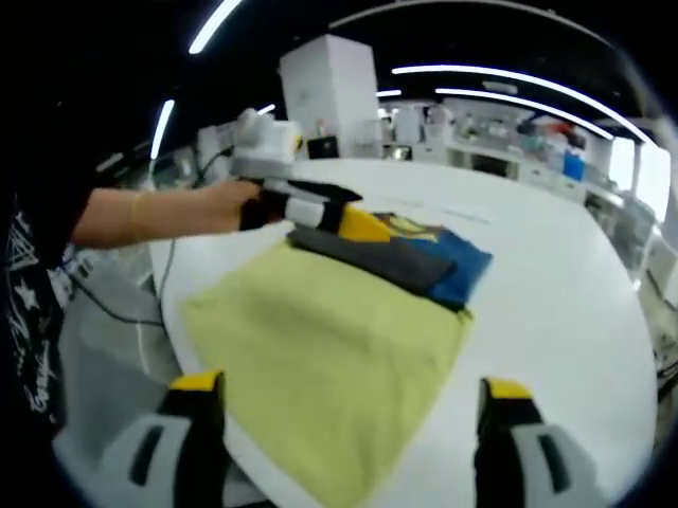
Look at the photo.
### For this image, determine the depth of the garment @ (x=429, y=264).
[a] 30.8cm [b] 15.1cm
a

### please estimate depth for the mat @ (x=328, y=339)
[a] 23.3cm [b] 36.2cm
a

### Assess if the surface at (x=323, y=252) is at a larger distance from the camera than the surface at (x=486, y=122).
[a] No [b] Yes
a

### How far is the surface at (x=275, y=311) from me, looking through this camera?
[a] 279.9cm [b] 27.5cm [c] 59.6cm [d] 129.1cm
b

### Next, the distance between the mat @ (x=328, y=339) and the garment @ (x=429, y=264).
[a] 17.9cm [b] 32.9cm
a

